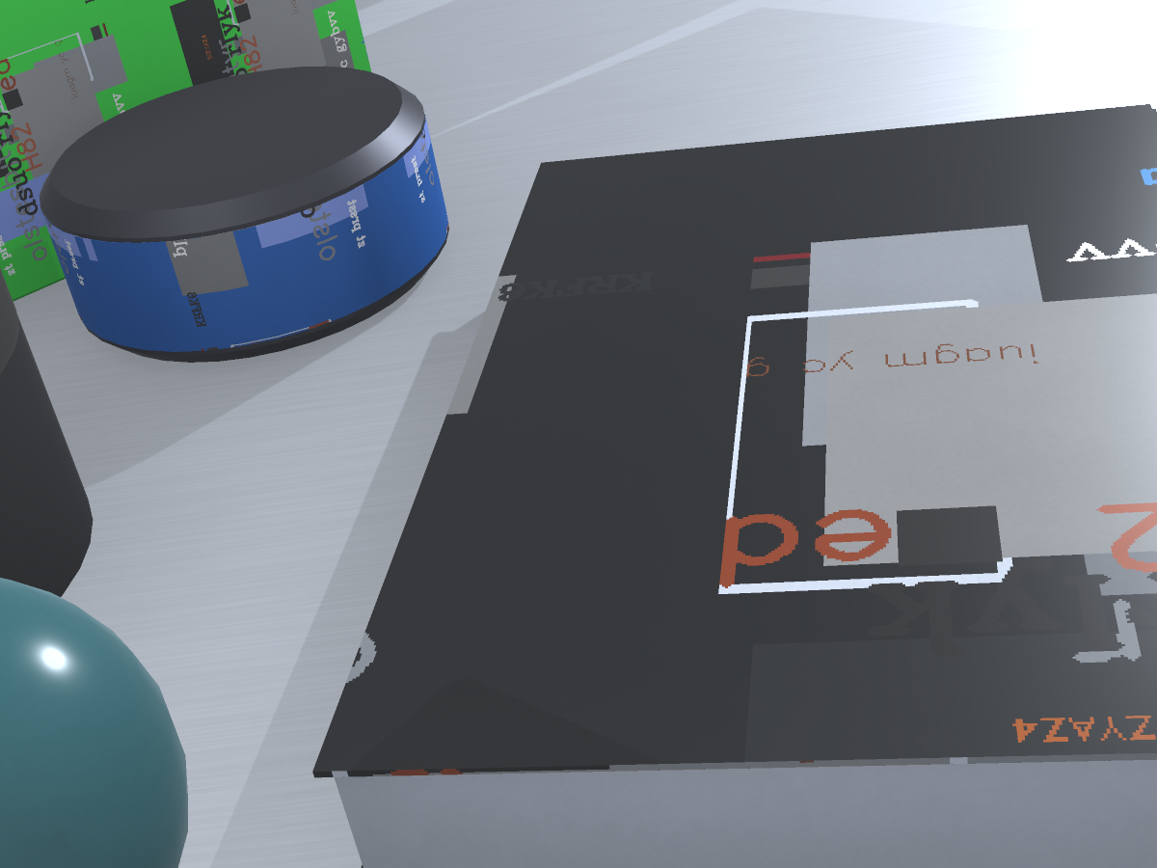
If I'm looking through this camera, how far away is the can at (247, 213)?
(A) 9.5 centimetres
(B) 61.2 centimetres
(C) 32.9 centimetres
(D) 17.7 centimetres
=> (C)
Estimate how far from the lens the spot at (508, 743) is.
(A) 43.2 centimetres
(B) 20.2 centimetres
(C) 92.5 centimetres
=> (B)
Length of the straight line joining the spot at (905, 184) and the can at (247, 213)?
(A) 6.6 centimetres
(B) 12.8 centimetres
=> (B)
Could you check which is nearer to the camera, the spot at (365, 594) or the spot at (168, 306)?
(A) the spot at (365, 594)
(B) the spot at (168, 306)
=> (A)
